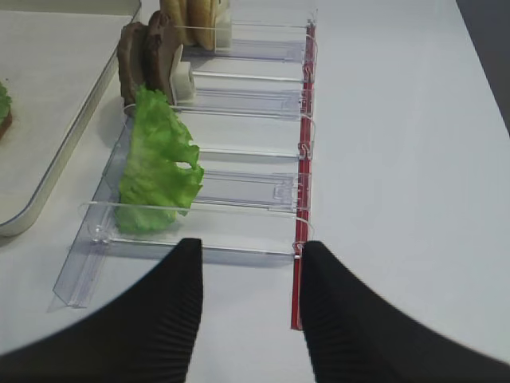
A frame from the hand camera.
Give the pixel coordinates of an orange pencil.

No orange pencil visible.

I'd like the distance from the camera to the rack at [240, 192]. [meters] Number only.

0.354

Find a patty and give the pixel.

[131, 56]

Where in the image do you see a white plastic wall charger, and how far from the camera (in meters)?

Not in view.

